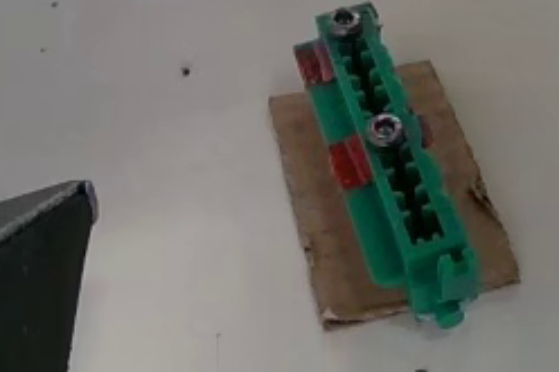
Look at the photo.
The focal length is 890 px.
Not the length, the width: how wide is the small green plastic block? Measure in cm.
1.3 cm
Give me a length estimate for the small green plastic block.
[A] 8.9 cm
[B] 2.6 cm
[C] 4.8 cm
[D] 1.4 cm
C
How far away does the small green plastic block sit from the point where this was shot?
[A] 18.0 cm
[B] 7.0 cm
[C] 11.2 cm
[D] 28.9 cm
C
